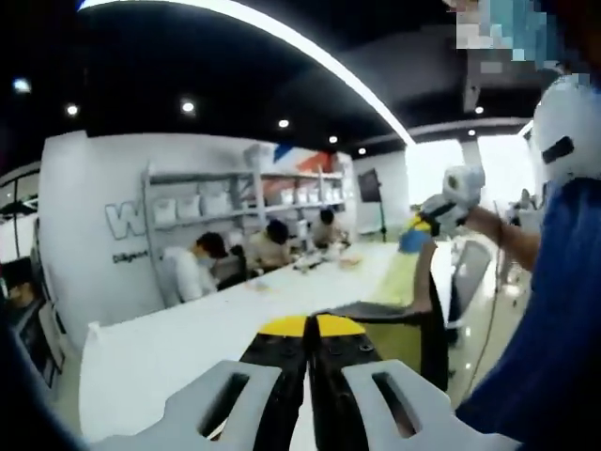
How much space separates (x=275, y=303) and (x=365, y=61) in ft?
10.227

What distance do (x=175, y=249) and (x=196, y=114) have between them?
214.8cm

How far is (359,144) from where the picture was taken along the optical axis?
5.058m

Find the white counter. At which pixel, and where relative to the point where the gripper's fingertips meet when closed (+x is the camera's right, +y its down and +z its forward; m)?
(188,343), offset (-0.461, 0.415, 0.463)

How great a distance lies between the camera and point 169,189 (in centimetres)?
226.2

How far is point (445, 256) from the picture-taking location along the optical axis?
1171 mm

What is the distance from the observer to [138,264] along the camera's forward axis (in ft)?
6.142

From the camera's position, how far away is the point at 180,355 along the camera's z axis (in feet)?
1.651

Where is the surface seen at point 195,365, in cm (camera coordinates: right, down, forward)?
(-36.3, 46.4, 46.3)

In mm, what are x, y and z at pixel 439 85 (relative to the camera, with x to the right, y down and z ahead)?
(2487, -2578, 2358)

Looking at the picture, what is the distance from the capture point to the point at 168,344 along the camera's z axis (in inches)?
21.92

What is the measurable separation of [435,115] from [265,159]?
411.9 centimetres

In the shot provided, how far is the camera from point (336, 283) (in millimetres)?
1117

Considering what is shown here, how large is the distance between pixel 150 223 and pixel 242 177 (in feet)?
5.328

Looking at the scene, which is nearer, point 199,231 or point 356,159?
point 199,231

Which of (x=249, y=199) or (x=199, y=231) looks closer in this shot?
(x=199, y=231)

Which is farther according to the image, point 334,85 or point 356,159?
point 356,159

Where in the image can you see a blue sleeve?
(554, 310)

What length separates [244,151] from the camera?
296.9 cm
